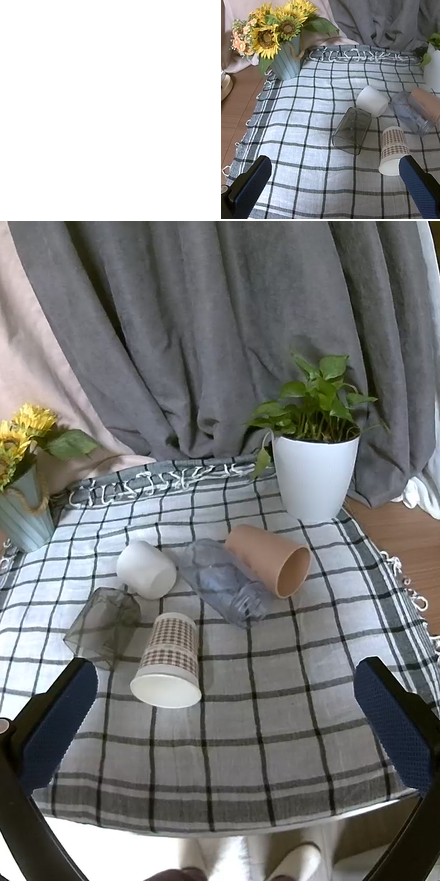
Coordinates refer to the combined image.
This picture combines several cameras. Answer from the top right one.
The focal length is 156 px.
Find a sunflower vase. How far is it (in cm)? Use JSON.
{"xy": [286, 62], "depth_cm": 47.0}
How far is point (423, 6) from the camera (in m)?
0.419
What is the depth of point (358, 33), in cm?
56.3
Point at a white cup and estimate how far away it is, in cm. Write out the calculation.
Location: (373, 101)
Endpoints: (359, 94), (385, 110)
Span in pixels = √((385 − 359)² + (110 − 94)²) = 31 px
Actual span ≈ 7.7 cm
Distance from the camera = focal length × actual span / span in pixels = 156 × 7.7 / 31 = 38.7 cm
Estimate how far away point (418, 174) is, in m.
0.079
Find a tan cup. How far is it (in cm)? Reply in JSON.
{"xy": [429, 102], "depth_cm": 35.6}
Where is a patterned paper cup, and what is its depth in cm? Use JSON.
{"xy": [394, 150], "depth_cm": 27.6}
